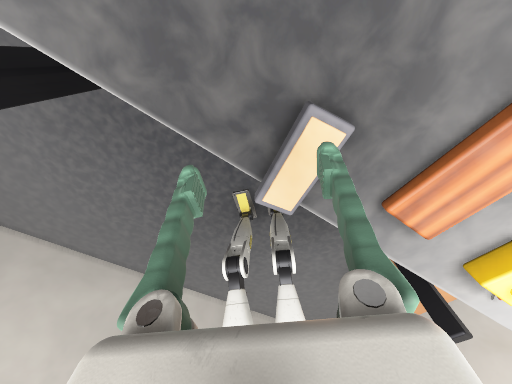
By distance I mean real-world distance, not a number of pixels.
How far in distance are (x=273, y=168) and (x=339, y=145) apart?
79 millimetres

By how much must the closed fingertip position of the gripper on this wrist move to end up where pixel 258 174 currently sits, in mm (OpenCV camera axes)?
(1, -5, 96)

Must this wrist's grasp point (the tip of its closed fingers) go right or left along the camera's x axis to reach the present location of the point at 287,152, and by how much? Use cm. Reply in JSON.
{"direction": "right", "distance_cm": 3.4}

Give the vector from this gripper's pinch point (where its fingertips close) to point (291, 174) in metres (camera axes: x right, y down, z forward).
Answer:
(0.041, -0.003, 0.067)

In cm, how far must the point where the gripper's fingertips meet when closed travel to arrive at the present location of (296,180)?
8.7

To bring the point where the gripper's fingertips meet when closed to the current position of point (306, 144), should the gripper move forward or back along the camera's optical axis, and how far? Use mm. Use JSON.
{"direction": "forward", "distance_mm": 46}

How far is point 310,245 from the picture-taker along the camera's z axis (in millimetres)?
1506

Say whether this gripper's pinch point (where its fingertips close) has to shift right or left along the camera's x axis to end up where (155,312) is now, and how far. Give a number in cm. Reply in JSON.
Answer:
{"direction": "left", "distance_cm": 3.8}

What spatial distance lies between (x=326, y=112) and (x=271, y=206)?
0.134 metres

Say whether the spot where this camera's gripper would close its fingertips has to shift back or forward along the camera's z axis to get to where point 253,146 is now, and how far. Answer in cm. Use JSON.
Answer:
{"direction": "forward", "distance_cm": 7.3}

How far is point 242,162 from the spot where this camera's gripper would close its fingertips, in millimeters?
90

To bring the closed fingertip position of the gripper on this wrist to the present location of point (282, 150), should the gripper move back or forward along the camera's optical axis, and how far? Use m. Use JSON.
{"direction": "forward", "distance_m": 0.058}

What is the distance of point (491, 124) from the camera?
0.223 m

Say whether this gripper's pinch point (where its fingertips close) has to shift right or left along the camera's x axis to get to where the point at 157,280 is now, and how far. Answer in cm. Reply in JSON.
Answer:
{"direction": "left", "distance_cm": 4.5}

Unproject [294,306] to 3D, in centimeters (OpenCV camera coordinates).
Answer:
(13.1, 38.9, 67.6)

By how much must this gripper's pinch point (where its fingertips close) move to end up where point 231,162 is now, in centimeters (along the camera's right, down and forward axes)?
(-3.4, -2.1, 8.7)

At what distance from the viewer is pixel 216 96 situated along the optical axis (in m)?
0.217

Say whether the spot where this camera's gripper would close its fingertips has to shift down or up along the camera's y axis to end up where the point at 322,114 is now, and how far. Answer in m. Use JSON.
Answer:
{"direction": "up", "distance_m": 0.062}

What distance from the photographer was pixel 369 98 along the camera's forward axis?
218 millimetres

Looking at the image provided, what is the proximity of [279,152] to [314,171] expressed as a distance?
4.8 cm
